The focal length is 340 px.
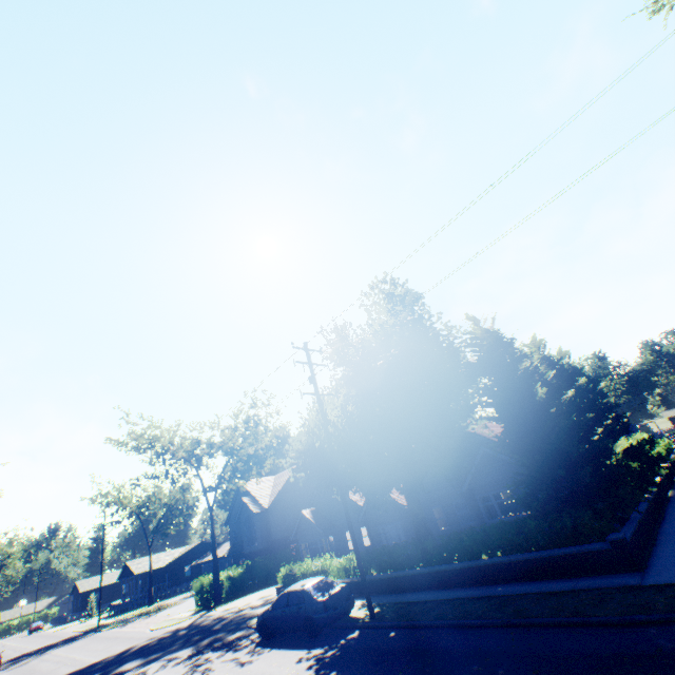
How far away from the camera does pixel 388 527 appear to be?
26.4 meters

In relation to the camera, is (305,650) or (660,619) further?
(305,650)

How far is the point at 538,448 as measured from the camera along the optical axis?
1375 cm

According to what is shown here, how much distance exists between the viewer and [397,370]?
14805 millimetres

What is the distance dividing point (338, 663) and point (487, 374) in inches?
487

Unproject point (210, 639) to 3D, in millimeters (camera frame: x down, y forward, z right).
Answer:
(15486, 17297, -6513)

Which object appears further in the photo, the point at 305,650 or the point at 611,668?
the point at 305,650

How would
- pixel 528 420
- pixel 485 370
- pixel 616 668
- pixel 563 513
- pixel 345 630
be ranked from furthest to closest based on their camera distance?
pixel 485 370 > pixel 528 420 > pixel 345 630 > pixel 563 513 > pixel 616 668

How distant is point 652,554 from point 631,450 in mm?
9973

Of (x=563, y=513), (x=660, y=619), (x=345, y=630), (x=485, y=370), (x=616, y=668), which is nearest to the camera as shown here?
(x=616, y=668)

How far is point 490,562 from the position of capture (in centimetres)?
1265

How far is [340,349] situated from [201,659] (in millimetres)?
15845

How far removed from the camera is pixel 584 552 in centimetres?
1075

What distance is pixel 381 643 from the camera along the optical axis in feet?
34.0

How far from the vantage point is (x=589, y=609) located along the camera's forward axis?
835cm

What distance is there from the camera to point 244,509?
41.6 meters

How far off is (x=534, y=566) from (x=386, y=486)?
6226 millimetres

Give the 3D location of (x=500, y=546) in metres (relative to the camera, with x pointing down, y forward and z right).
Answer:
(8.04, 12.96, 6.26)

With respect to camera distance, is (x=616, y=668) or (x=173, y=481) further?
(x=173, y=481)

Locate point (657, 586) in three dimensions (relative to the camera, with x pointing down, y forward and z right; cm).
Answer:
(624, 844, 800)

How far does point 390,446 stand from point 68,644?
40.0 m

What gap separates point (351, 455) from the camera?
57.1 ft

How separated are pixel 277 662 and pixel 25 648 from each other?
177 ft
